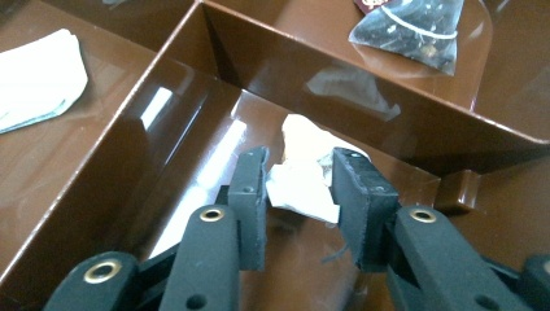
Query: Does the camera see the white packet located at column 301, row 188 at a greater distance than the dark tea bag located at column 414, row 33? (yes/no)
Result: no
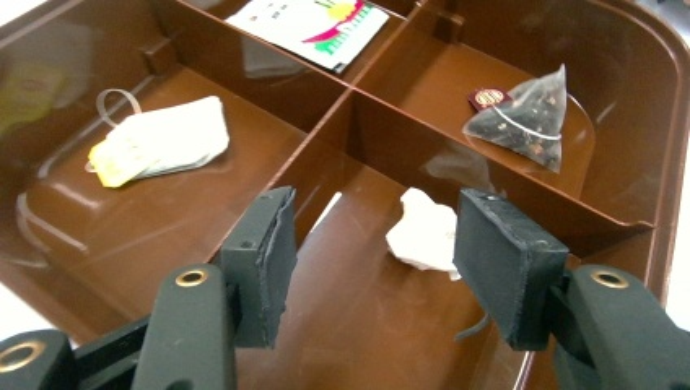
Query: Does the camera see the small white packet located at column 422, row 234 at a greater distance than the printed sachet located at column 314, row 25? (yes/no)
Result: no
